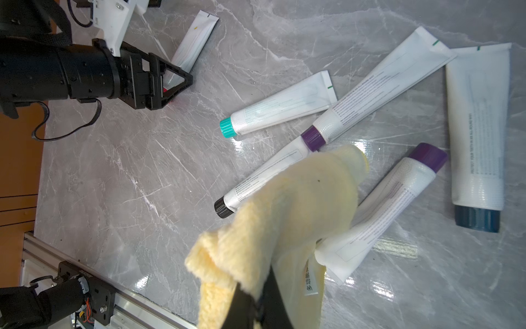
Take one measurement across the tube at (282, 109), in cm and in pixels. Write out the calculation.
Physical size ≈ 15.9 cm
Edge pixels: (225, 137), (332, 86)
Size in the image = sqrt((332 - 225)^2 + (137 - 86)^2) = 119 px
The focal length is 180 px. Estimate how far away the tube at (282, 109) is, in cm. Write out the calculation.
Depth = focal length * physical size / size in the image = 180 * 15.9 / 119 = 24.1 cm
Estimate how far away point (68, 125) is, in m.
0.476
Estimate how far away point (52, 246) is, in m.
0.476
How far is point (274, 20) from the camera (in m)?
0.277
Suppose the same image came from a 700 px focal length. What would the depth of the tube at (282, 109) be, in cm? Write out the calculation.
Depth = focal length * physical size / size in the image = 700 * 15.9 / 119 = 93.5 cm
